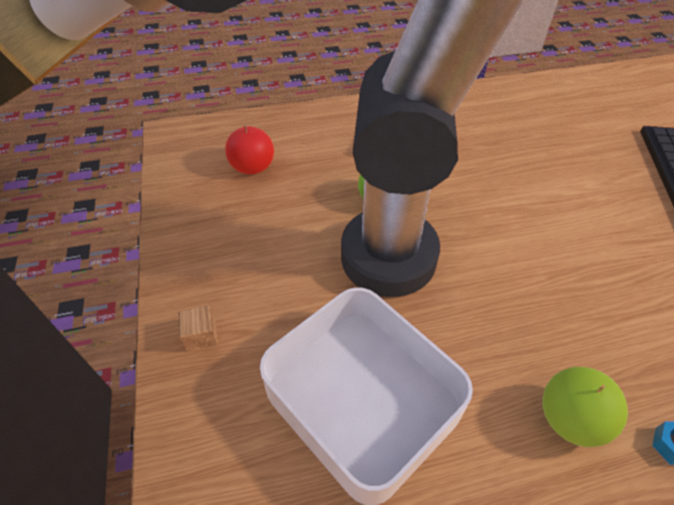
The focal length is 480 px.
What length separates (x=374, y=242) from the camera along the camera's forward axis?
0.49 m

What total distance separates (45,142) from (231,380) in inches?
76.45

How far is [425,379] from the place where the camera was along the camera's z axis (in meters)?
0.46

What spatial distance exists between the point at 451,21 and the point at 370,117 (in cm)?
8.7

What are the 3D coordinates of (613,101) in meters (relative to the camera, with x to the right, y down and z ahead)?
(0.445, -0.242, 0.754)

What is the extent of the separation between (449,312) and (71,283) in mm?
1400

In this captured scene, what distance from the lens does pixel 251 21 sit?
264.6 cm

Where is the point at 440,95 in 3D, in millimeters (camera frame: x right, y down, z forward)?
(77, -115, 349)

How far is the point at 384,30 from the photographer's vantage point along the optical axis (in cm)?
258.6

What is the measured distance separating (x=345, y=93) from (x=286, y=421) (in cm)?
197.7

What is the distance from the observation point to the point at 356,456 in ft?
1.35

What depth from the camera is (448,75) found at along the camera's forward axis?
0.34 metres

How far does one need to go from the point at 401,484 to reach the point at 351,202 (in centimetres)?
33.6

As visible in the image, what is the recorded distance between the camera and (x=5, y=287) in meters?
0.89

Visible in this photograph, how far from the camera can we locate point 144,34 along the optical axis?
2.55 meters

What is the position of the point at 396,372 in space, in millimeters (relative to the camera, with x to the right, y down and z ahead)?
(58, 116, 461)

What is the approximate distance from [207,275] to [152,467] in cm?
20.3

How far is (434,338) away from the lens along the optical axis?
1.598ft
